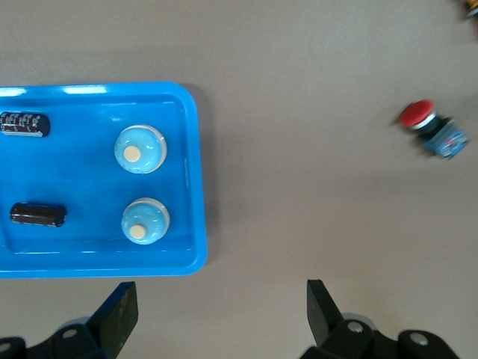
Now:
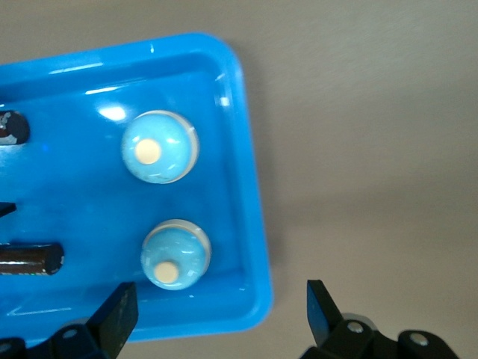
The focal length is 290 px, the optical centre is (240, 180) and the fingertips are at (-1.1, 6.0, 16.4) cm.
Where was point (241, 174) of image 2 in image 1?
[191, 173]
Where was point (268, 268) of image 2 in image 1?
[205, 237]
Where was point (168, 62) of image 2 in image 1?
[150, 95]
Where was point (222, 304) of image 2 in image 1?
[173, 257]
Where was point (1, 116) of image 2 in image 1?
[34, 118]
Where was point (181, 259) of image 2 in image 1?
[148, 225]
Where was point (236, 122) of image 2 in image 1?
[190, 140]
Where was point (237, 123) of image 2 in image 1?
[191, 141]
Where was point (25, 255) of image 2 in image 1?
[40, 212]
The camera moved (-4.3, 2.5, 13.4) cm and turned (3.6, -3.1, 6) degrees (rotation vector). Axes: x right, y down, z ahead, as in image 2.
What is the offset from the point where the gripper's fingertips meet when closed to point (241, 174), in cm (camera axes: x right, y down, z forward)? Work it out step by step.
Same point in image 1: (191, 173)
Lens distortion: small
Corrected for the turn = (191, 173) rotated by (-3.6, 3.1, -6) degrees = (207, 195)
Parallax in x = 207 - 241 = -34 px
Pixels from centre = 207 - 240 = -33 px
Depth = (focal length * move right - pixels from centre * move ahead) / parallax = (290 * (-4.3) - (-33) * 13.4) / (-34) = (-1247 - (-442.2)) / (-34) = -804.8 / (-34) = 23.7 cm
Right of the camera = (x - centre x) * depth / focal length = (241 - 240) * 23.7 / 290 = 0.1 cm
Down from the camera = (y - centre y) * depth / focal length = (174 - 180) * 23.7 / 290 = -0.5 cm
From the fingertips = (right, down, depth) - fingertips = (0.1, -0.5, 23.7) - (-1.1, 6.0, 16.4) = (1.2, -6.5, 7.3) cm
Between the fingers? no
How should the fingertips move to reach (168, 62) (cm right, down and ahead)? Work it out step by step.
Same point in image 1: (150, 95)
Lens distortion: small
Corrected for the turn = (150, 95) rotated by (-3.6, 3.1, -6) degrees = (161, 124)
Parallax in y = 124 - 62 = 62 px
Pixels from centre = 124 - 180 = -56 px
Depth = (focal length * move down - pixels from centre * move ahead) / parallax = (290 * 2.5 - (-56) * 13.4) / 62 = (725 - (-750.4)) / 62 = 1475.4 / 62 = 23.8 cm
Right of the camera = (x - centre x) * depth / focal length = (168 - 240) * 23.8 / 290 = -5.9 cm
Down from the camera = (y - centre y) * depth / focal length = (62 - 180) * 23.8 / 290 = -9.7 cm
From the fingertips = (right, down, depth) - fingertips = (-5.9, -9.7, 23.8) - (-1.1, 6.0, 16.4) = (-4.8, -15.7, 7.4) cm
Between the fingers? no
